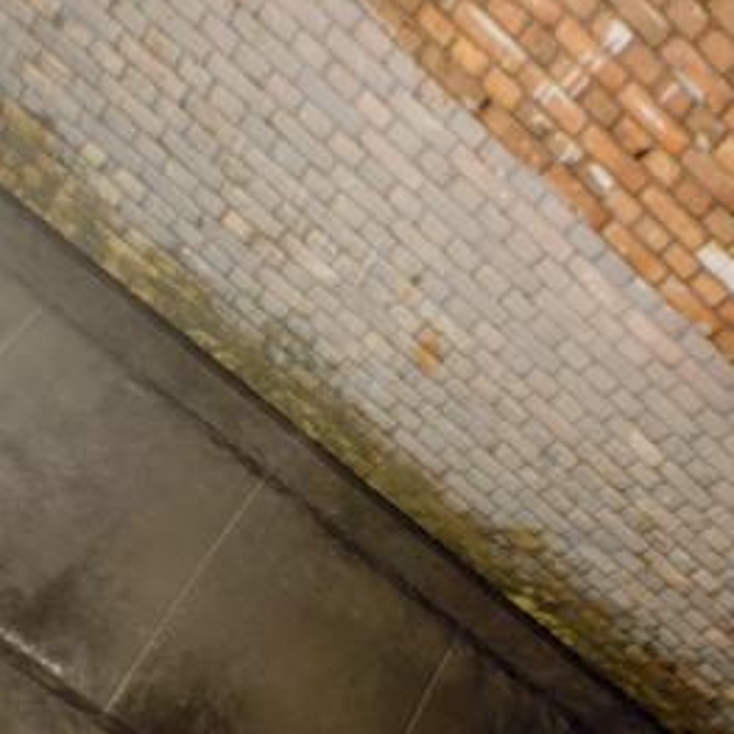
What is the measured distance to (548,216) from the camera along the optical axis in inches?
141

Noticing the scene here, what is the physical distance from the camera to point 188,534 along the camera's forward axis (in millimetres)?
3943

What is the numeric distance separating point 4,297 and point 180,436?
969 mm

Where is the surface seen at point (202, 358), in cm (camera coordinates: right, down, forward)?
(-76, -1, 416)

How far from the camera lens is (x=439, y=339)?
392 centimetres

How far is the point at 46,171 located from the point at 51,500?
1424 millimetres

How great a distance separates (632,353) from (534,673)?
180cm

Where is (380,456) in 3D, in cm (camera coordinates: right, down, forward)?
(6, 45, 424)

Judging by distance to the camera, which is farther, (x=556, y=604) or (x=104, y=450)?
(x=556, y=604)

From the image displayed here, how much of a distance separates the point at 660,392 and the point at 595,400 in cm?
26

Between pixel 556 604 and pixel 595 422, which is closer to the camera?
pixel 595 422

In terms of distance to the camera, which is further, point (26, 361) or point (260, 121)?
point (26, 361)

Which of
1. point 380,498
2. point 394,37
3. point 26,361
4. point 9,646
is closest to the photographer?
point 9,646

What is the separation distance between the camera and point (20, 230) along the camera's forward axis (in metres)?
4.04

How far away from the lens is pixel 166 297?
4142 mm

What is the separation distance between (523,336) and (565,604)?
4.76ft

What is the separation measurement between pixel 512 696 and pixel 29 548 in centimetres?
245

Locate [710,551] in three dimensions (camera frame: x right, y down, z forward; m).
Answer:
(1.58, 0.87, 4.04)

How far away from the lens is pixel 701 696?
4401mm

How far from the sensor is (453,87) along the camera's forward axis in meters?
3.48

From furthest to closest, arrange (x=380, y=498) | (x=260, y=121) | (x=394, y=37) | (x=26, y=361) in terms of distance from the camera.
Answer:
(x=380, y=498) → (x=26, y=361) → (x=260, y=121) → (x=394, y=37)

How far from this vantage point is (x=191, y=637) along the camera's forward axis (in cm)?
368

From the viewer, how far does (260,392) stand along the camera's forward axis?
167 inches
